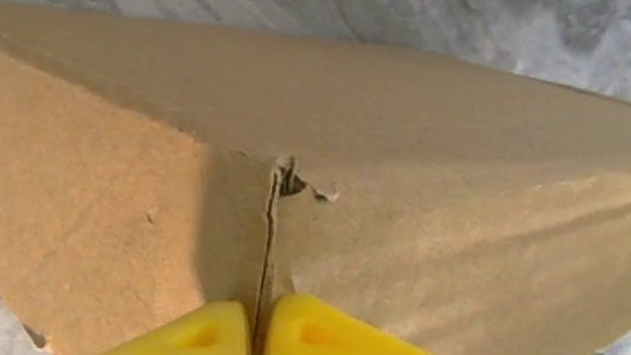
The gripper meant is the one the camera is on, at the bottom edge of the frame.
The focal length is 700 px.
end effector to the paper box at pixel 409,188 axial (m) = 0.02
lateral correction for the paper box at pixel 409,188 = right
